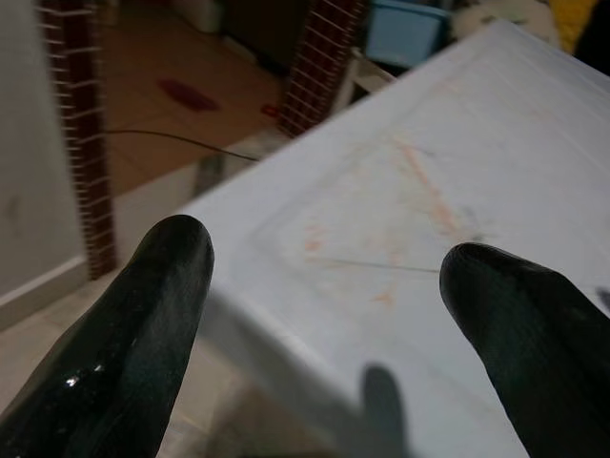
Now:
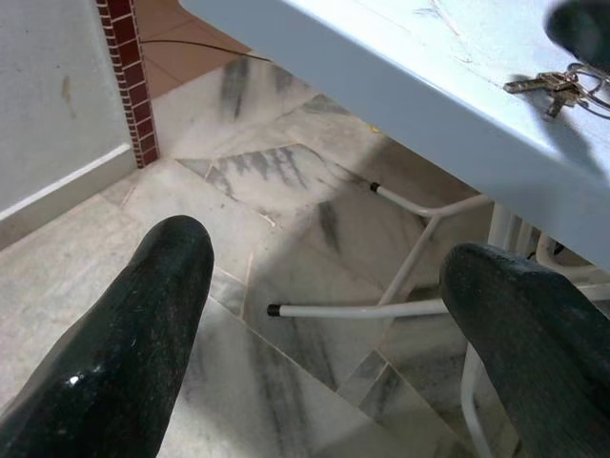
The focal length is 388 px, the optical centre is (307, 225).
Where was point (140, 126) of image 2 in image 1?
[98, 239]
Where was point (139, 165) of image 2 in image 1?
[92, 277]
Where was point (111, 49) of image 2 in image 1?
[74, 167]
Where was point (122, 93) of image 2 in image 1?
[82, 208]
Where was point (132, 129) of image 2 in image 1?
[88, 243]
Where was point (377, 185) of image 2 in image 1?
hidden
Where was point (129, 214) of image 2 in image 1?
hidden
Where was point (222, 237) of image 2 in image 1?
hidden
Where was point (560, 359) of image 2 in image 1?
on the gripper
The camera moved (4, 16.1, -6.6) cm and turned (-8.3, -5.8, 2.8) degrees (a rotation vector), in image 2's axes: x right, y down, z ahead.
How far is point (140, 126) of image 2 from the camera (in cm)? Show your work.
In image 1: (98, 239)
Lens distortion: small
With the camera's turn undone = (98, 239) rotated by (8.3, 5.8, -2.8) degrees = (145, 192)
Shift in y = 192 - 126 = 66 px
Pixels from centre = 192 - 225 = -33 px
Depth = (focal length * move down - pixels from centre * move ahead) / shift = (388 * 16.1 - (-33) * (-6.6)) / 66 = (6246.8 - 217.8) / 66 = 6029 / 66 = 91.3 cm
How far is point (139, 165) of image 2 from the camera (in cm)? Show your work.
In image 1: (92, 277)
Lens distortion: small
With the camera's turn undone = (92, 277) rotated by (8.3, 5.8, -2.8) degrees = (144, 228)
Shift in y = 228 - 165 = 63 px
Pixels from centre = 228 - 225 = 3 px
Depth = (focal length * move down - pixels from centre * move ahead) / shift = (388 * 16.1 - 3 * (-6.6)) / 63 = (6246.8 - (-19.8)) / 63 = 6266.6 / 63 = 99.5 cm
